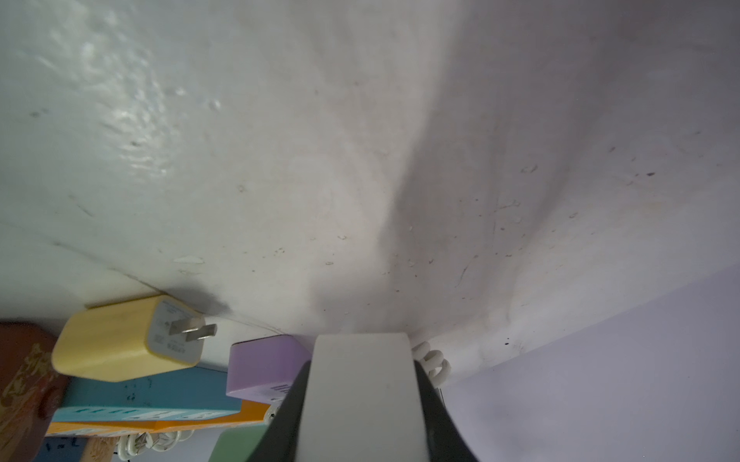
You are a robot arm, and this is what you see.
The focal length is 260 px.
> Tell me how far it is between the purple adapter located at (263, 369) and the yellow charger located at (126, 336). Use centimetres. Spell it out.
Ten centimetres.
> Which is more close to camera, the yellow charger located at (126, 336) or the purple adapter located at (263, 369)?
The yellow charger.
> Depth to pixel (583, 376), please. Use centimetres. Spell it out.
Forty centimetres.
